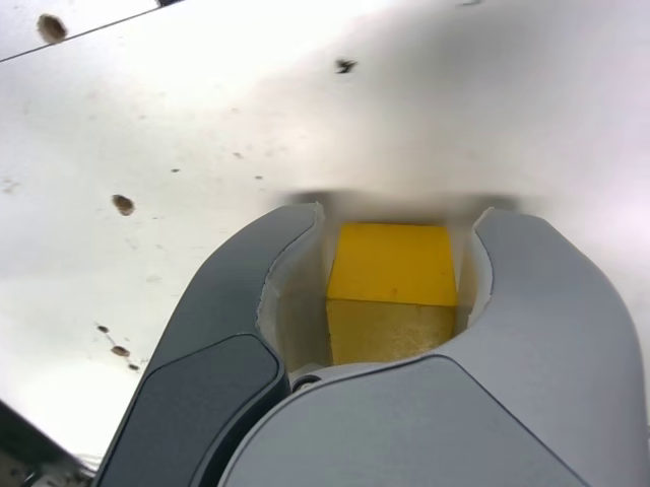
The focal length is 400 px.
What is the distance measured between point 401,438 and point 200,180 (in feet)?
0.421

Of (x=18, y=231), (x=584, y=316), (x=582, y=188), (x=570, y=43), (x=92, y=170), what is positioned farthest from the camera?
(x=18, y=231)

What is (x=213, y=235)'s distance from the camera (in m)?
0.172

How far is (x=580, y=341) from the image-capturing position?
0.208 ft

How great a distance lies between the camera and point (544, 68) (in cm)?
11.2

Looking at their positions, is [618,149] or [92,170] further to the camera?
[92,170]

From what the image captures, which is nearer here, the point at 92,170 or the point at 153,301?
the point at 92,170

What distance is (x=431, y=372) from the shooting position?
0.198ft

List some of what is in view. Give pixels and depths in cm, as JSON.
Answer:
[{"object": "yellow cube", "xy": [392, 290], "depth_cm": 12.2}]

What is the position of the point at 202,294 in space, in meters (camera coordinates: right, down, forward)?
(-0.026, 0.011, 0.087)

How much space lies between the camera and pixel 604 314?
68mm

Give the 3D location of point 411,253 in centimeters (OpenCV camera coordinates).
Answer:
(3.1, 0.3, 13.5)

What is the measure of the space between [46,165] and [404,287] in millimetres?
153

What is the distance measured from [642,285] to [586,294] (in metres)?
0.110

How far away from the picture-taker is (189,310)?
0.083m

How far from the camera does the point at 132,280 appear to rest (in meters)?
0.199

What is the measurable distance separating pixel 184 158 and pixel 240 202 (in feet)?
0.087

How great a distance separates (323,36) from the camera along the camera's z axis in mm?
117
